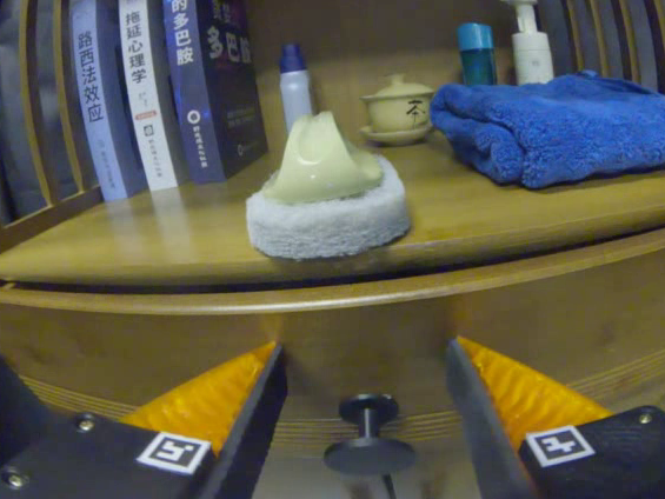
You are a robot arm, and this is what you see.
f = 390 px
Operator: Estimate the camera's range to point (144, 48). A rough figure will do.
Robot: Close to 29cm.
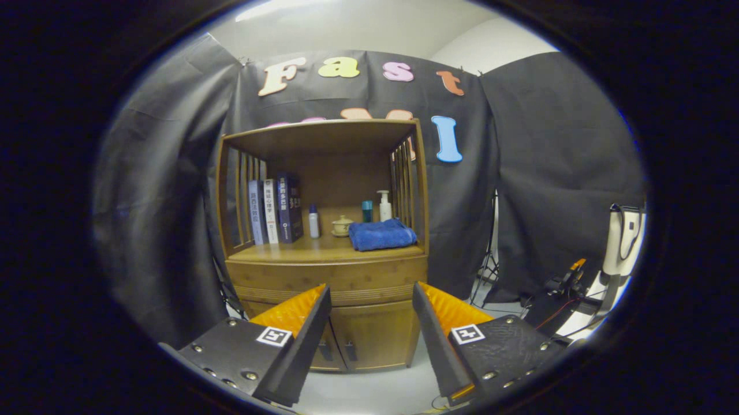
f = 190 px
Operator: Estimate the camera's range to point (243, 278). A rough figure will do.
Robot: Close to 39cm.
